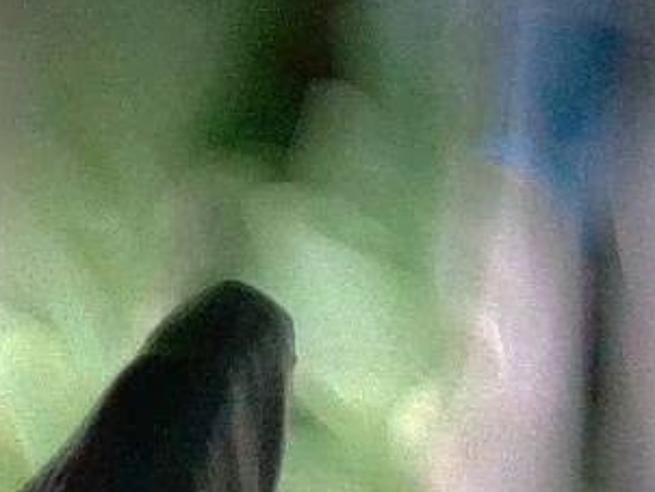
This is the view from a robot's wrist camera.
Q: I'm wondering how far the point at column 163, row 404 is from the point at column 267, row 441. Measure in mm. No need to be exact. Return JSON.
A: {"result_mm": 20}
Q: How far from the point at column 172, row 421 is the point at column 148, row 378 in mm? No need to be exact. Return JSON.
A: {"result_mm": 7}
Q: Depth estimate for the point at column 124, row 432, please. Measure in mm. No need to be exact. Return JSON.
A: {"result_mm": 70}
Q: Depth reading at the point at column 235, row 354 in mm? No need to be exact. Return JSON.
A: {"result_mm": 82}
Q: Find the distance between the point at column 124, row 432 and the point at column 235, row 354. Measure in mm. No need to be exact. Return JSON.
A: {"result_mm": 14}
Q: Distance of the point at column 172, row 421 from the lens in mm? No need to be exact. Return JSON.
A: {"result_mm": 71}
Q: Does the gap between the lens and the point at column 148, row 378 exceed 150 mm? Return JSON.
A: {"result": false}
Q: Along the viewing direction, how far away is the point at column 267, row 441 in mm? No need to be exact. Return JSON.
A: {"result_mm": 90}
